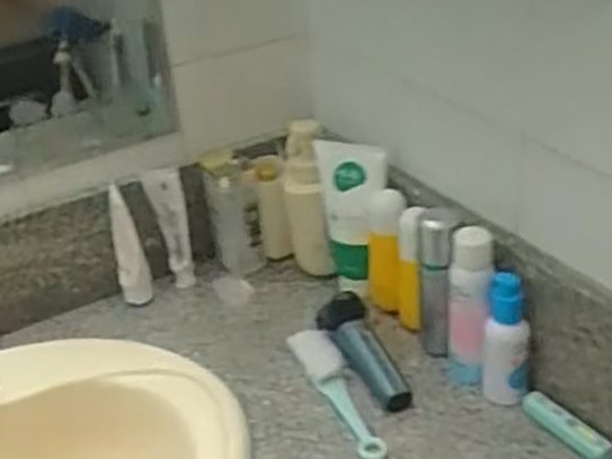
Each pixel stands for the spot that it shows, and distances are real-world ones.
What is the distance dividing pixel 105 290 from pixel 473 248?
0.482 meters

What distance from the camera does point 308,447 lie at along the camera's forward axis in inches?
31.05

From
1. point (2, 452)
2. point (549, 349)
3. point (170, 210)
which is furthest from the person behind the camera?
point (170, 210)

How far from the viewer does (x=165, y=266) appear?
1087mm

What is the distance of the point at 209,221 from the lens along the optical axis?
1.051 metres

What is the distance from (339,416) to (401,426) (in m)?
0.065

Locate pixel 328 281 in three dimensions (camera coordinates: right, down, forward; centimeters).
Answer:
(2.8, 6.6, 103.4)

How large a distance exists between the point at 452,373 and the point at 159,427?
0.312 m

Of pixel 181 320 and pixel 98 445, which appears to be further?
pixel 181 320

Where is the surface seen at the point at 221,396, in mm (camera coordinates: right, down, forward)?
(-90, 177, 864)

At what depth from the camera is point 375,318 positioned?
0.969m

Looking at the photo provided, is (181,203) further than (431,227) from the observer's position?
Yes

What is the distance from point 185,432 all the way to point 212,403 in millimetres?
40

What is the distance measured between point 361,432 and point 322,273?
0.939 feet

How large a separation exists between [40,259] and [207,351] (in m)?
0.235

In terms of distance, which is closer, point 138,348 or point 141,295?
point 138,348

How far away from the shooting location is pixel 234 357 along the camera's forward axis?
3.029ft

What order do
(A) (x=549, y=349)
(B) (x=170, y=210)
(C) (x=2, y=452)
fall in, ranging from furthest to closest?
(B) (x=170, y=210) > (C) (x=2, y=452) > (A) (x=549, y=349)

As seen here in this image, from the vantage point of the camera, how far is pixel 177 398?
34.29 inches

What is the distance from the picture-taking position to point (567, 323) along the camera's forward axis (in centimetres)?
74.0

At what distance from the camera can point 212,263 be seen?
3.635 feet

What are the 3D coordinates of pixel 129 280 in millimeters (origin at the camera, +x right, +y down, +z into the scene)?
(-220, 63, 1017)

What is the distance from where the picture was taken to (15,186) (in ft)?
3.090
